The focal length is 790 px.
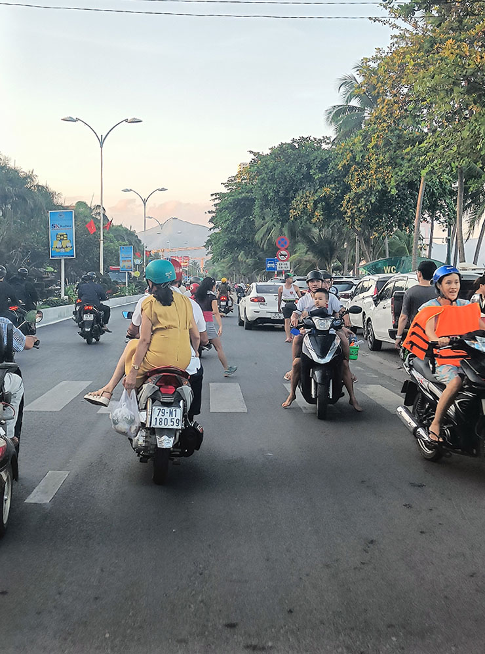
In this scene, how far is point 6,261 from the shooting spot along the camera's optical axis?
58.3 m

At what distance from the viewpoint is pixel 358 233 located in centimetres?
3812

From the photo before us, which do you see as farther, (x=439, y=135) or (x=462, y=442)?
(x=439, y=135)

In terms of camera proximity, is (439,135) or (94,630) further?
(439,135)

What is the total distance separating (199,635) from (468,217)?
137 ft

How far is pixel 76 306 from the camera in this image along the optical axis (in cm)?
1948

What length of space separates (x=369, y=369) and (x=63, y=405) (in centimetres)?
622

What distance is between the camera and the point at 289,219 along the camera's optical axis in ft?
133

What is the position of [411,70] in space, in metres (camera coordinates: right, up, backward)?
(3.84, 5.81, -17.80)

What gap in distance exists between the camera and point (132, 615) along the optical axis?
3719mm

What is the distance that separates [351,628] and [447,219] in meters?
37.6

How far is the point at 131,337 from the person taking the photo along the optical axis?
271 inches

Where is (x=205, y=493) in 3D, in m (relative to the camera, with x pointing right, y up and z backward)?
(-0.28, -1.26, -5.91)

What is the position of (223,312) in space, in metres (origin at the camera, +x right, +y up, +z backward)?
(-0.81, 0.62, -32.78)

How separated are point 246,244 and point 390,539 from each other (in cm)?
5950

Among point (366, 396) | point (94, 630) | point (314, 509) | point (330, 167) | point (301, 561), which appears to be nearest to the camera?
point (94, 630)

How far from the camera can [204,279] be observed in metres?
12.7

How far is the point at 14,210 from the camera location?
58.2m

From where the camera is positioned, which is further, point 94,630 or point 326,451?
point 326,451

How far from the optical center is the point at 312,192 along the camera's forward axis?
38.3 meters

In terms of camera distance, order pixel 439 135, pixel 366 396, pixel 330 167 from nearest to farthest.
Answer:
pixel 366 396 < pixel 439 135 < pixel 330 167

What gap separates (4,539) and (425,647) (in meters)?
2.65

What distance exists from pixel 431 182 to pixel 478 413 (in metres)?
27.7
